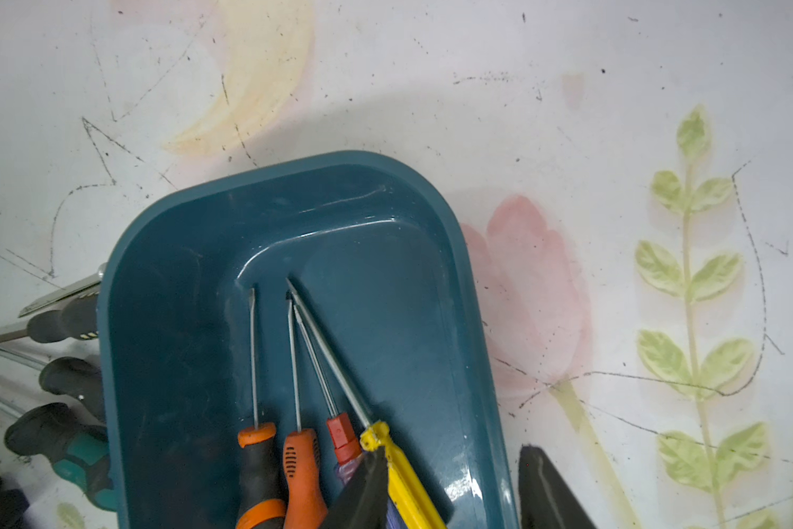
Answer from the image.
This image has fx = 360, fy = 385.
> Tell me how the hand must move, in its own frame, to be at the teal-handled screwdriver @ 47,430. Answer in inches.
9.4 inches left, 3.4 inches down, 3.2 inches forward
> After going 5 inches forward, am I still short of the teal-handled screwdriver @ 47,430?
No
